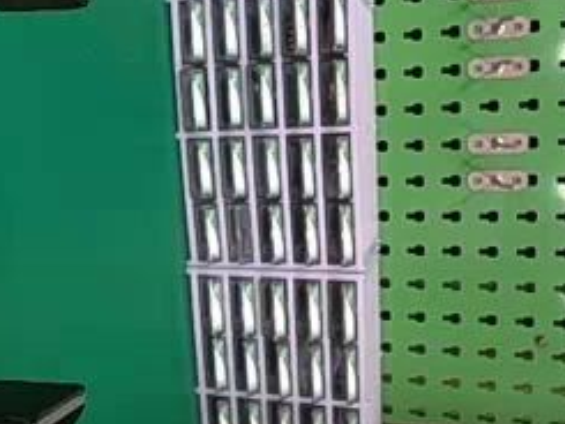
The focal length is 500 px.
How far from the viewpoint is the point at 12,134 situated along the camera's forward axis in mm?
406

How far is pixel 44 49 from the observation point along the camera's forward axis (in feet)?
1.43

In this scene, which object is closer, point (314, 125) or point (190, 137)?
point (314, 125)

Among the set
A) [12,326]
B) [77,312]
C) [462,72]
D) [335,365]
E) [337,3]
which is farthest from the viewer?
[462,72]

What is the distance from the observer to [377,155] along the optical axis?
693 millimetres

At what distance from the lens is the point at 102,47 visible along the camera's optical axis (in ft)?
1.65

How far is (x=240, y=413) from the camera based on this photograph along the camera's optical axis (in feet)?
2.11

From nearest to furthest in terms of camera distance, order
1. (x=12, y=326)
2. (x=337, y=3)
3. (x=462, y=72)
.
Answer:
(x=12, y=326), (x=337, y=3), (x=462, y=72)

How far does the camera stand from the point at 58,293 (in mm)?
447

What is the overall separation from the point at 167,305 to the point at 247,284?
0.10m

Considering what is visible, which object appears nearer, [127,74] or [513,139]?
[127,74]

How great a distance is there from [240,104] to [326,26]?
5.19 inches

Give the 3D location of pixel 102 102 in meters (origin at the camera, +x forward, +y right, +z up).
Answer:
(0.503, -0.175, 0.108)

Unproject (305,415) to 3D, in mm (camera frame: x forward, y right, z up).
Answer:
(615, 29, -249)

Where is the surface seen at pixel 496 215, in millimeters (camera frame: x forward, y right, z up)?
(661, 295, -5)

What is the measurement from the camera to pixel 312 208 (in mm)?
578

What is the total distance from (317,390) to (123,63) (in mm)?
430

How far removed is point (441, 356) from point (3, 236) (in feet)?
1.90

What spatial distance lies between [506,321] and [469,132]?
271mm

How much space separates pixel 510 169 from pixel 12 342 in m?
0.59

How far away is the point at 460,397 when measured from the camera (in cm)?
71.7

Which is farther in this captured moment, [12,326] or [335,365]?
[335,365]

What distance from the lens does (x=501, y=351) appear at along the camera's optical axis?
686 mm
